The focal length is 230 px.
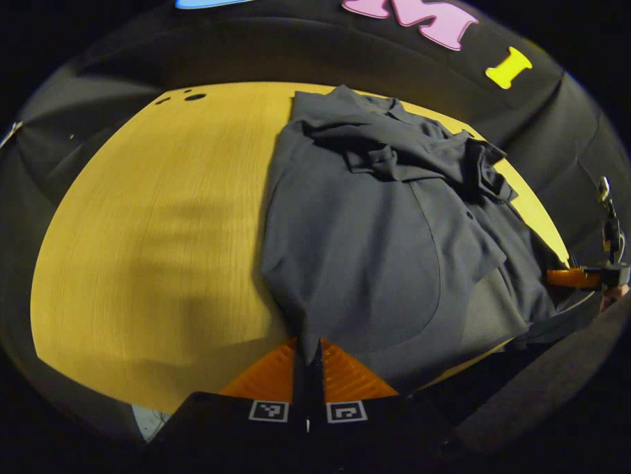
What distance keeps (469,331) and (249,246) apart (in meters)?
0.24

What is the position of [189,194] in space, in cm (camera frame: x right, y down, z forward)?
(-14.5, -5.7, 22.4)

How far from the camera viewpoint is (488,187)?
25.6cm

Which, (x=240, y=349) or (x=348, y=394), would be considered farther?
(x=240, y=349)

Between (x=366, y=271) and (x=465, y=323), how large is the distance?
0.408 feet

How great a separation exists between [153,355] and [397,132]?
0.39 m

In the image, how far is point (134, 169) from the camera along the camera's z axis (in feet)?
0.77

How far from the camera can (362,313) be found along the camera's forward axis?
17.1 cm

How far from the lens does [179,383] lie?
0.12 meters

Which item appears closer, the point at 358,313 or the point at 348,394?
the point at 348,394

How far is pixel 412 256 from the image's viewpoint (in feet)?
0.69

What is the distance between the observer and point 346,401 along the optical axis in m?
0.07

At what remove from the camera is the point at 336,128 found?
0.27m

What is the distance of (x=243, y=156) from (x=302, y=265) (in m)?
0.19

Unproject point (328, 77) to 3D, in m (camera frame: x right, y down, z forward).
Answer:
(0.037, -0.482, 0.447)

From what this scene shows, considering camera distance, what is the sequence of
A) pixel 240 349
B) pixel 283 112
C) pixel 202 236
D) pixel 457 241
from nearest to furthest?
pixel 240 349 → pixel 202 236 → pixel 457 241 → pixel 283 112

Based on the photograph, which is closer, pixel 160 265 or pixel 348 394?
pixel 348 394

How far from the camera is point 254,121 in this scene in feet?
1.08

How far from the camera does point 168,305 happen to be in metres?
0.15

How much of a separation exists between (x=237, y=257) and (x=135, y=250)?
116mm

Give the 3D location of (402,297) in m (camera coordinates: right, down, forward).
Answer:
(0.078, 0.060, 0.183)

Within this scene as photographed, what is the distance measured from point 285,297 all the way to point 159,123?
0.45 meters

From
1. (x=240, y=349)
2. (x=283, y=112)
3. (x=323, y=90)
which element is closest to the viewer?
(x=240, y=349)
